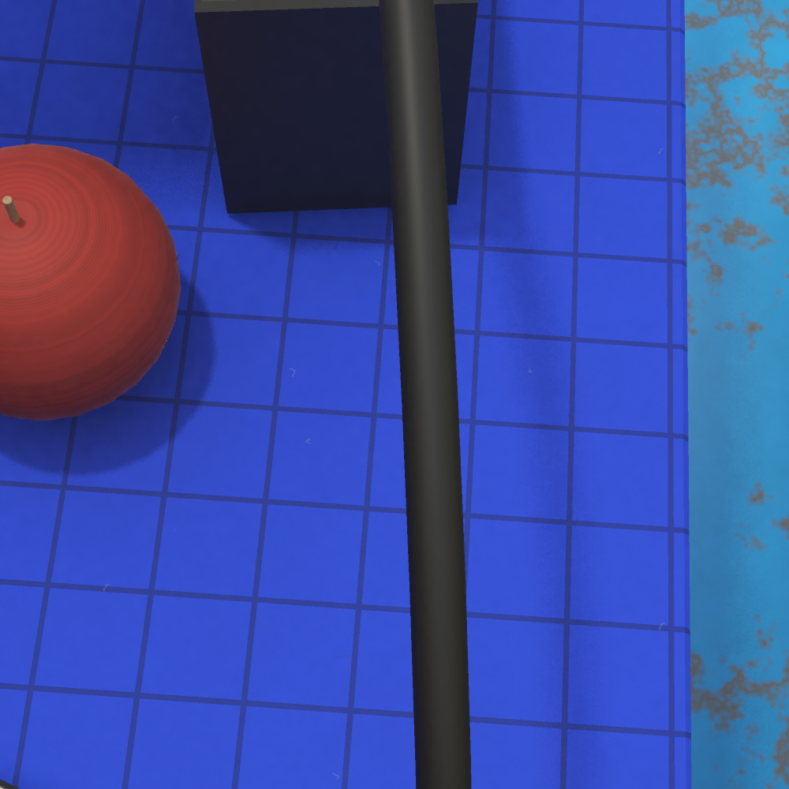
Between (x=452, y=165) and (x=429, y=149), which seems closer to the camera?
(x=429, y=149)

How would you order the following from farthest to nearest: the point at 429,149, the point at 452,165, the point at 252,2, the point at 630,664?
the point at 452,165, the point at 630,664, the point at 252,2, the point at 429,149

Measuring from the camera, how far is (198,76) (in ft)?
1.752

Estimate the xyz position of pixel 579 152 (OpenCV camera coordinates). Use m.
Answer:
(0.063, -0.082, 0.524)

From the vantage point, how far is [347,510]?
472mm

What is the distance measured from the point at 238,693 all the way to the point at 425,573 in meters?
0.213

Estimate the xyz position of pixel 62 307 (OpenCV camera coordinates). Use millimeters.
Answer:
(-91, -24, 422)

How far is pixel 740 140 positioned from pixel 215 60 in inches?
39.55

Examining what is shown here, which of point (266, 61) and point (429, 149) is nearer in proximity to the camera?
point (429, 149)

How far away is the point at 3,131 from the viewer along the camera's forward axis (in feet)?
1.718

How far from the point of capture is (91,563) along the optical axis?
464 mm

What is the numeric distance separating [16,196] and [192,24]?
0.142 m

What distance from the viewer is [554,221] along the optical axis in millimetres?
513

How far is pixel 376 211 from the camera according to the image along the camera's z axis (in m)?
0.514

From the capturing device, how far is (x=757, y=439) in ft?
4.100

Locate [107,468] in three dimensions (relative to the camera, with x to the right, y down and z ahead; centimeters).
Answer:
(-8.8, 2.3, 47.6)

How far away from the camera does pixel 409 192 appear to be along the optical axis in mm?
251

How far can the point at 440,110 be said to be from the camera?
256 mm

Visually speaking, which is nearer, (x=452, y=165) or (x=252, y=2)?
(x=252, y=2)

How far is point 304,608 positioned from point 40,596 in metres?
0.078

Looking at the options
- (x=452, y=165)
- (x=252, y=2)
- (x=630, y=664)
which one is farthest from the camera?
(x=452, y=165)

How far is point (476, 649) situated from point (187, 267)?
0.513 feet

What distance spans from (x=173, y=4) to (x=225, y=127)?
10.4cm
